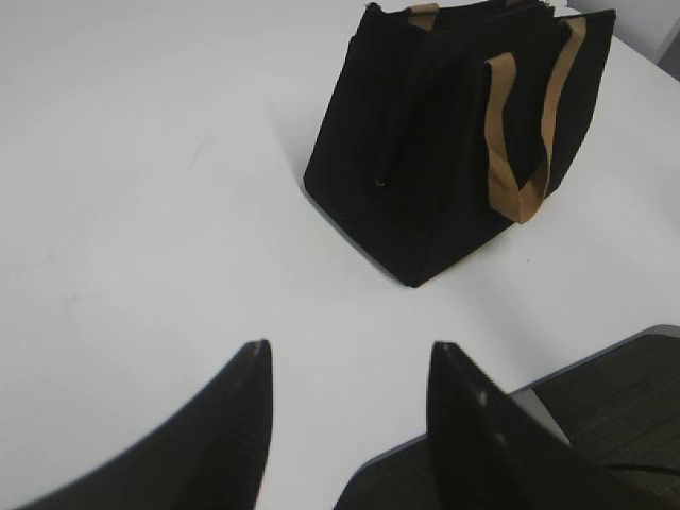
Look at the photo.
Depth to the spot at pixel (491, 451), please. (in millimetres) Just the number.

77

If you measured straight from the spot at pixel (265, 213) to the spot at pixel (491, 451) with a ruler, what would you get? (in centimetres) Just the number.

38.3

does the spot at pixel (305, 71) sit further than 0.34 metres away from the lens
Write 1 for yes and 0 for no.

1

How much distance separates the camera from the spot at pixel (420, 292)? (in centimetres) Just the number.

41.7

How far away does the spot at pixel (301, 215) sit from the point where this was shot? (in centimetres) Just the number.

45.1

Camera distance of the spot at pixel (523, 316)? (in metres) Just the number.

0.418

